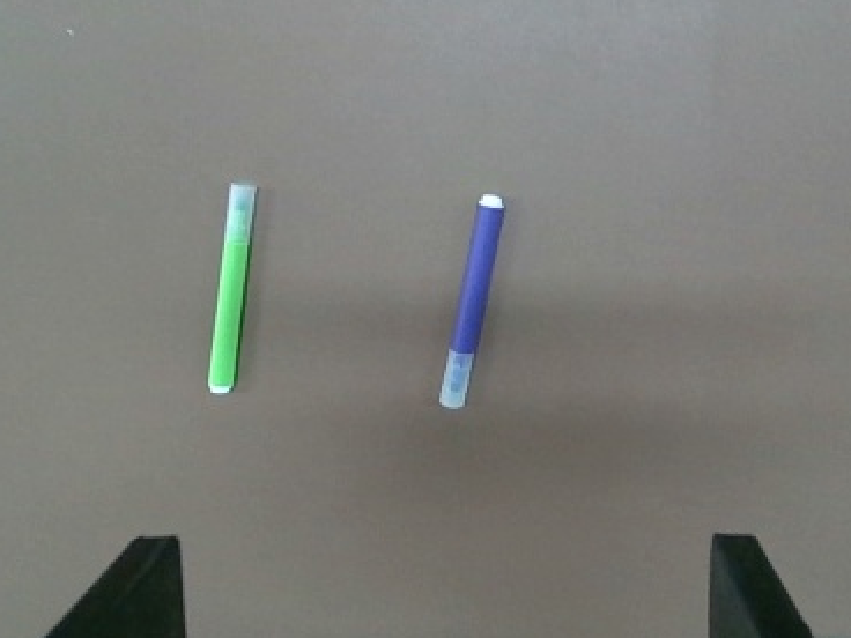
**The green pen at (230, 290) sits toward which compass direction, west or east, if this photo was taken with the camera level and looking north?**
West.

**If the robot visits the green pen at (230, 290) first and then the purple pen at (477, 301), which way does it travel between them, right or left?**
Right.

